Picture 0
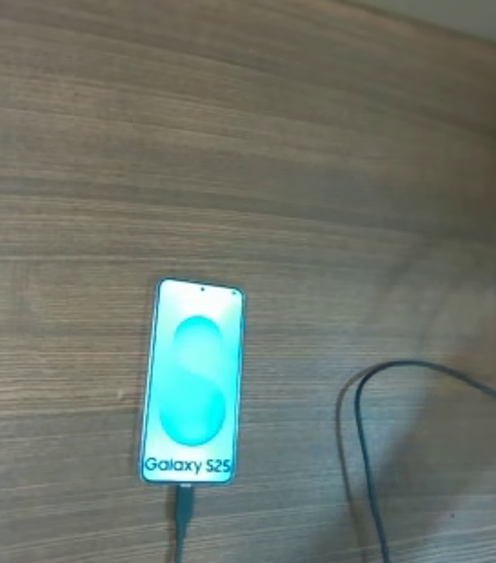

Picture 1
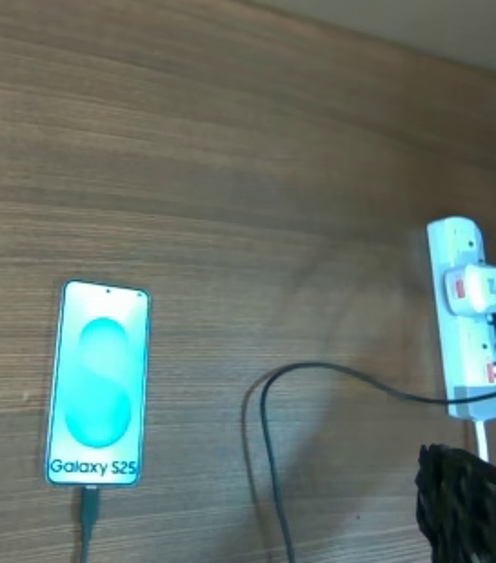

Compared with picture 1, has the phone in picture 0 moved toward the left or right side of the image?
right
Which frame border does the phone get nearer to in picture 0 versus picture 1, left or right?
right
